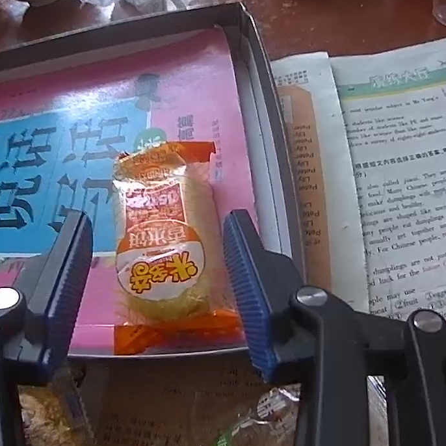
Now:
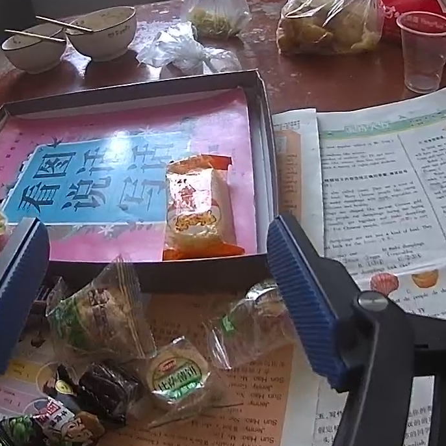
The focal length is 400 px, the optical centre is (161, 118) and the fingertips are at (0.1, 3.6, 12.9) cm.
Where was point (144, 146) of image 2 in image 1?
[86, 123]
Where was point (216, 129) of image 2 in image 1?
[187, 91]
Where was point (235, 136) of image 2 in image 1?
[216, 101]
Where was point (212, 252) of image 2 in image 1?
[193, 327]
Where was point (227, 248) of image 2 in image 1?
[218, 320]
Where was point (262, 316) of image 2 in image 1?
[284, 444]
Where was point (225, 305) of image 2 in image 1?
[219, 415]
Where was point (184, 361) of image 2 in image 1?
out of view
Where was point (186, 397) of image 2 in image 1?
out of view
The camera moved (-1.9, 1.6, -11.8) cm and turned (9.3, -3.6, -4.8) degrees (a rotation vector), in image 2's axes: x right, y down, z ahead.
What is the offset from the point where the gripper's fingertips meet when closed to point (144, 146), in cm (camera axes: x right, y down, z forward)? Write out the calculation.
Match in image 1: (86, 123)
Lens distortion: small
Without the rotation = (86, 123) rotated by (-9.3, 3.6, 4.8) degrees = (108, 183)
Disparity in y = 183 - 146 = 37 px
Pixels from centre = 183 - 118 = 65 px
Depth = (focal length × move down - pixels from centre × move ahead) / disparity = (400 × 1.6 - 65 × (-11.8)) / 37 = (640 - (-767)) / 37 = 1407 / 37 = 38.0 cm
Right of the camera = (x - centre x) × depth / focal length = (144 - 161) × 38.0 / 400 = -1.6 cm
Down from the camera = (y - centre y) × depth / focal length = (146 - 118) × 38.0 / 400 = 2.7 cm
From the fingertips = (right, down, depth) - fingertips = (-1.6, 2.7, 38.0) - (0.1, 3.6, 12.9) = (-1.7, -0.9, 25.1) cm
Would closing now pinch that exact spot? no
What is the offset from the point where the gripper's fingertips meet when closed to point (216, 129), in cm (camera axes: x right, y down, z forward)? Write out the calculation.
Match in image 1: (187, 91)
Lens distortion: small
Without the rotation = (187, 91) rotated by (-9.3, 3.6, 4.8) degrees = (212, 159)
Disparity in y = 159 - 129 = 30 px
Pixels from centre = 159 - 118 = 41 px
Depth = (focal length × move down - pixels from centre × move ahead) / disparity = (400 × 1.6 - 41 × (-11.8)) / 30 = (640 - (-483.8)) / 30 = 1123.8 / 30 = 37.5 cm
Right of the camera = (x - centre x) × depth / focal length = (216 - 161) × 37.5 / 400 = 5.2 cm
Down from the camera = (y - centre y) × depth / focal length = (129 - 118) × 37.5 / 400 = 1.0 cm
From the fingertips = (right, down, depth) - fingertips = (5.2, 1.0, 37.5) - (0.1, 3.6, 12.9) = (5.1, -2.6, 24.6) cm
Would closing now pinch that exact spot? no
